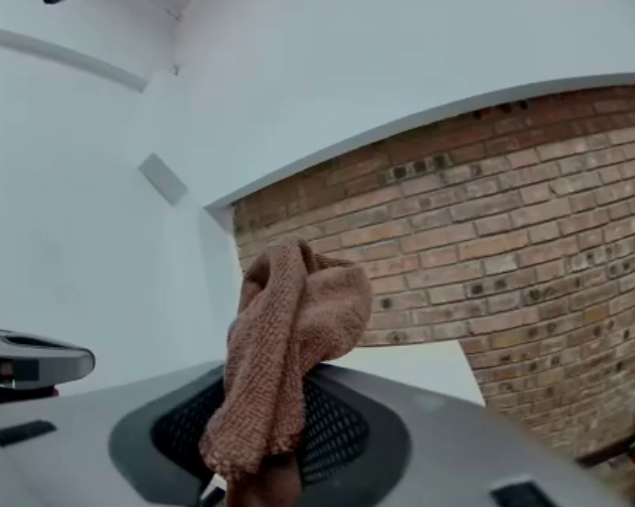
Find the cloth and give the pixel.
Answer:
(282,358)

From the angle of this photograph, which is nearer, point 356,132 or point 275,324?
point 275,324

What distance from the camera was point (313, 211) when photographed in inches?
33.91

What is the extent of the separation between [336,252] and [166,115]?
1.010m

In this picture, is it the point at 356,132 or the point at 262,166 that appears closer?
the point at 356,132

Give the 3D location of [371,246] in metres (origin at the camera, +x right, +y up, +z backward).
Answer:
(0.189, 0.025, -0.787)

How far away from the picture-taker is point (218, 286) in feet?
2.815

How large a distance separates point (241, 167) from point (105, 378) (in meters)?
0.934

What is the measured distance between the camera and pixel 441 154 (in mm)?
702

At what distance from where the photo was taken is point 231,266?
0.956 m

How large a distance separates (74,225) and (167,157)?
0.476m

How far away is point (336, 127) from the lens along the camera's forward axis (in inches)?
26.30

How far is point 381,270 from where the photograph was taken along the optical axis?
77.5 centimetres

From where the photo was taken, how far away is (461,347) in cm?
62.6

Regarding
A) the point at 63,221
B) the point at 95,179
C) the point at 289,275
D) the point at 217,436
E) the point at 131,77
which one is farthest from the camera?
the point at 131,77

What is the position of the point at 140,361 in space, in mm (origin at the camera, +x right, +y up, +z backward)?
(-634, -409, -591)

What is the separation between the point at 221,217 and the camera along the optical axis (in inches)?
37.71

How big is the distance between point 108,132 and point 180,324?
36.39 inches
